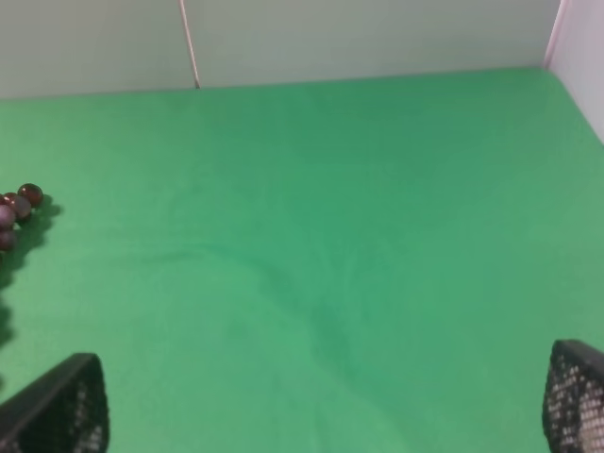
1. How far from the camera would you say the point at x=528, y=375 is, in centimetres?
38.7
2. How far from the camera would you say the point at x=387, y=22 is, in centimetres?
62.1
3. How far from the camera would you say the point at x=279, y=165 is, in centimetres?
55.8
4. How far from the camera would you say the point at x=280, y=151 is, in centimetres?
57.4
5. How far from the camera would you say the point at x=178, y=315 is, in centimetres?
43.2
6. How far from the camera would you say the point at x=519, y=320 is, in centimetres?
41.9
